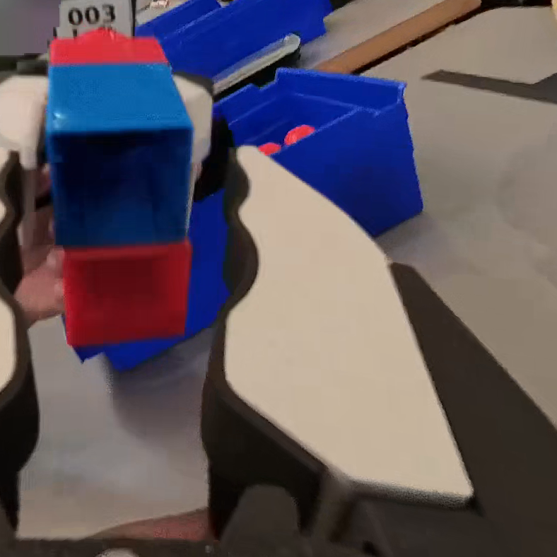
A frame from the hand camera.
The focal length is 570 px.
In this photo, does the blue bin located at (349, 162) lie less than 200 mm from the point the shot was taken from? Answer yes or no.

no

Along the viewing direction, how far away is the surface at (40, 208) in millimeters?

232 mm

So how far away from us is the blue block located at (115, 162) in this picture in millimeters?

121 mm

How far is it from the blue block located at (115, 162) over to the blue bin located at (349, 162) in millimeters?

320 mm

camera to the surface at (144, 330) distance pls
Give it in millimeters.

150 mm

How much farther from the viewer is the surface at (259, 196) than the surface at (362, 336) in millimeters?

22 mm

